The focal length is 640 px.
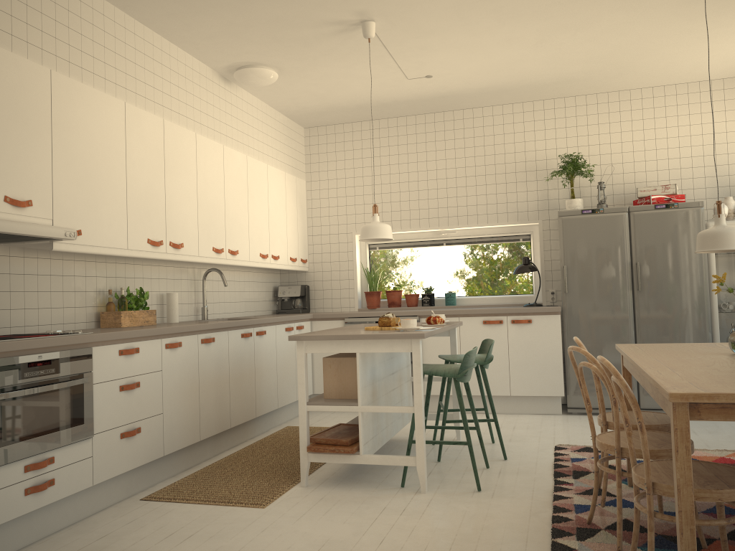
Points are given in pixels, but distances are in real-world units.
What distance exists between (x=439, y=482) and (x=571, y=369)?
7.51 feet

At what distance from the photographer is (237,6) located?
156 inches

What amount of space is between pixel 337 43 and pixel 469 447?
2923 millimetres

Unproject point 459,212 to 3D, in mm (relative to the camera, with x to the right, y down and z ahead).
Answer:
(903, -581, 6284)

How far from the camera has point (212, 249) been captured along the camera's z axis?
4848mm

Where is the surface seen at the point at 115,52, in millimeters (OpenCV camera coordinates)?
(-1533, -1334, 3879)

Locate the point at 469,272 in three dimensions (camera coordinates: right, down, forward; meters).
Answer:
(1.03, 0.01, 6.41)

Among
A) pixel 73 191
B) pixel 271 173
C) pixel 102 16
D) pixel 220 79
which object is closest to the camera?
pixel 73 191

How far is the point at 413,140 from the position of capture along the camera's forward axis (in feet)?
21.1

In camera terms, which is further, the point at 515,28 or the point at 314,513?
the point at 515,28

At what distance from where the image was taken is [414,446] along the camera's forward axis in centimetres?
451

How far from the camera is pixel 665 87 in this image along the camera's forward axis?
5.78 m

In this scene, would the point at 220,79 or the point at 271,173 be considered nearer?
the point at 220,79

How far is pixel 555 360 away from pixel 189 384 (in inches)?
121

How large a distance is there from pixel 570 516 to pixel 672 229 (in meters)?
3.18

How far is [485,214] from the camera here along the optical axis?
244 inches

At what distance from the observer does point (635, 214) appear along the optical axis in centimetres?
534

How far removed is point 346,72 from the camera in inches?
204

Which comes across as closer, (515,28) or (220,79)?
(515,28)

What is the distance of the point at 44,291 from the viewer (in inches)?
145

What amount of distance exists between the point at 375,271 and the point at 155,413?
336 cm

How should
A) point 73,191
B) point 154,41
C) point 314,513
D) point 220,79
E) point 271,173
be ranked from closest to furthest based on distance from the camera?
point 314,513 → point 73,191 → point 154,41 → point 220,79 → point 271,173

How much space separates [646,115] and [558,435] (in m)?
3.08
